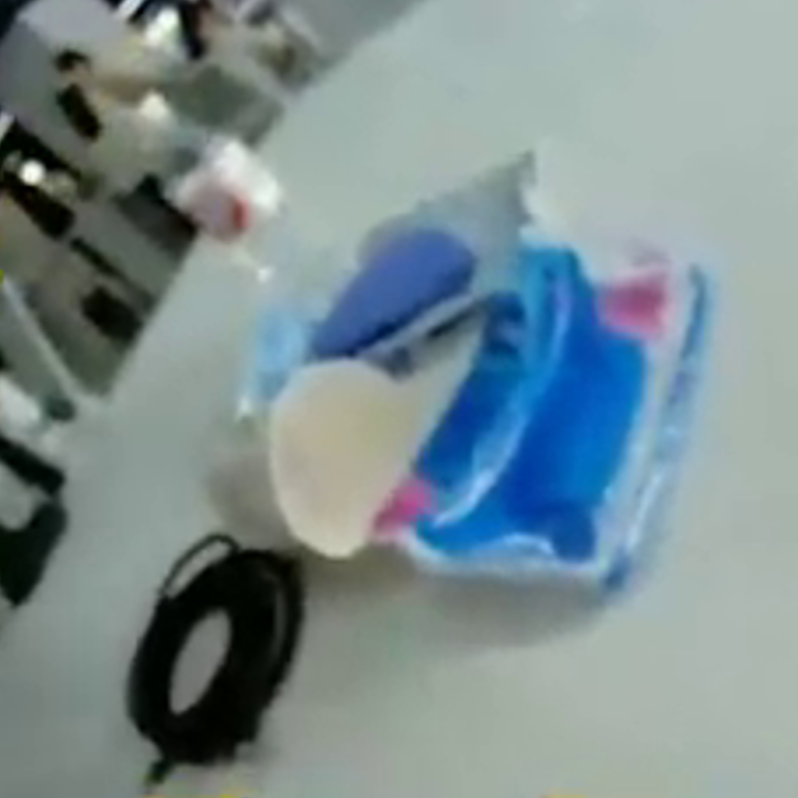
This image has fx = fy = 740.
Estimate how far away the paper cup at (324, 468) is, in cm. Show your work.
Real size ≈ 7.3 cm
Endpoints: (291, 536), (373, 370)
Apparent size = √((373 - 291)² + (536 - 370)²) = 185 px
Depth = focal length · real size / apparent size = 740 · 7.3 / 185 = 29.2 cm
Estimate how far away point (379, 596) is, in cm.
27.6
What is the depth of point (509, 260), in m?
0.330
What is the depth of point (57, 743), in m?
0.397
